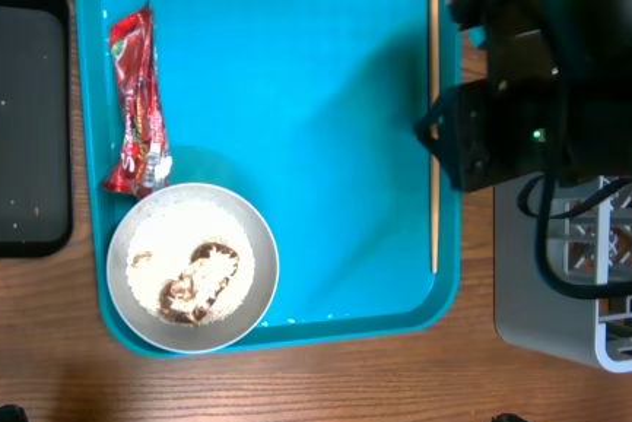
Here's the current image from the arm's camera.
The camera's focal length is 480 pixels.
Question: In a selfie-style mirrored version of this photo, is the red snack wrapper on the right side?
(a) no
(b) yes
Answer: b

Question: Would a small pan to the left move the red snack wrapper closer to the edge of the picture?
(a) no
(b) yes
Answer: a

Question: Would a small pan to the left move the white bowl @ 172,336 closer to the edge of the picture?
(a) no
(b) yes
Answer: a

